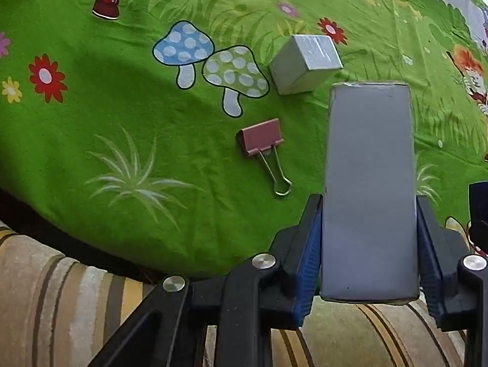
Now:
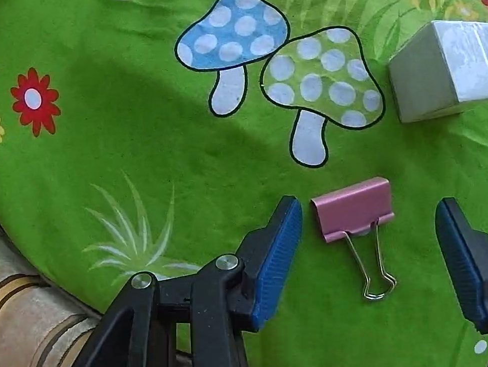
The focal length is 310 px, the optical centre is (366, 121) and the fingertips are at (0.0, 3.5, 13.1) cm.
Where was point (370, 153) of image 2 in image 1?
[264, 111]
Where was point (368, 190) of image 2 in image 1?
[268, 123]
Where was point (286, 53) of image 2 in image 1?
[214, 59]
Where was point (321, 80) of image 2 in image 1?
[234, 73]
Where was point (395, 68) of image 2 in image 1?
[272, 66]
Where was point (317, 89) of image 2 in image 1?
[232, 77]
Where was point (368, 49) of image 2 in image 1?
[257, 57]
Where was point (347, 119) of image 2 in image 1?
[250, 93]
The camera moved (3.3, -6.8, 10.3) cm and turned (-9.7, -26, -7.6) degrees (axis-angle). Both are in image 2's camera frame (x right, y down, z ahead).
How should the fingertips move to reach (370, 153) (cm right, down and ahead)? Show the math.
Match in image 1: (264, 111)
Lens distortion: small
Without the rotation = (264, 111) rotated by (9.7, 26, 7.6) degrees = (413, 54)
Shift in y = 54 - 153 = -99 px
Pixels from centre = 54 - 121 = -67 px
Depth = (focal length * move down - pixels from centre * move ahead) / shift = (310 * (-6.8) - (-67) * 10.3) / (-99) = (-2108 - (-690.1)) / (-99) = -1417.9 / (-99) = 14.3 cm
Right of the camera = (x - centre x) * depth / focal length = (370 - 366) * 14.3 / 310 = 0.2 cm
Down from the camera = (y - centre y) * depth / focal length = (153 - 121) * 14.3 / 310 = 1.5 cm
Offset = (right, down, depth) - fingertips = (0.2, 1.5, 14.3) - (0.0, 3.5, 13.1) = (0.2, -2.0, 1.2) cm
Is that point where the fingertips would close? no
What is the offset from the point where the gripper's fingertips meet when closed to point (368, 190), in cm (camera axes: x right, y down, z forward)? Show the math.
Match in image 1: (268, 123)
Lens distortion: small
Without the rotation = (268, 123) rotated by (9.7, 26, 7.6) degrees = (416, 67)
Shift in y = 67 - 190 = -123 px
Pixels from centre = 67 - 121 = -54 px
Depth = (focal length * move down - pixels from centre * move ahead) / shift = (310 * (-6.8) - (-54) * 10.3) / (-123) = (-2108 - (-556.2)) / (-123) = -1551.8 / (-123) = 12.6 cm
Right of the camera = (x - centre x) * depth / focal length = (368 - 366) * 12.6 / 310 = 0.1 cm
Down from the camera = (y - centre y) * depth / focal length = (190 - 121) * 12.6 / 310 = 2.8 cm
Offset = (right, down, depth) - fingertips = (0.1, 2.8, 12.6) - (0.0, 3.5, 13.1) = (0.1, -0.7, -0.5) cm
Is that point where the fingertips would close? yes
